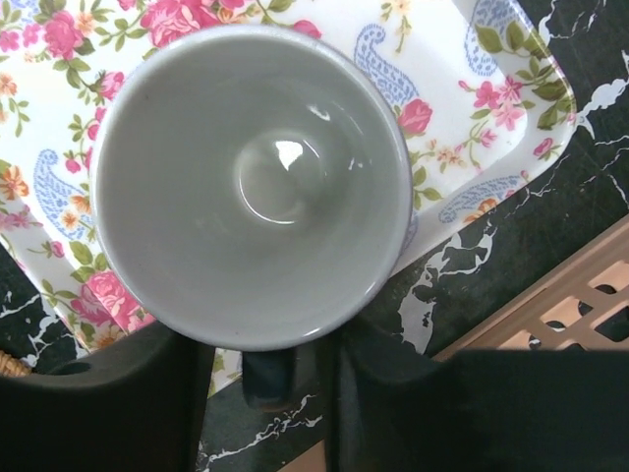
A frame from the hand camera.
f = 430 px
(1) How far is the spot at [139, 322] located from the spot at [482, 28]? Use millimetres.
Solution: ~185 mm.
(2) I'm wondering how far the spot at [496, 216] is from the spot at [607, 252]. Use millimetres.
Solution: ~41 mm.
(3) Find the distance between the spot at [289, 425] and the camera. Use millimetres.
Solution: ~195 mm.
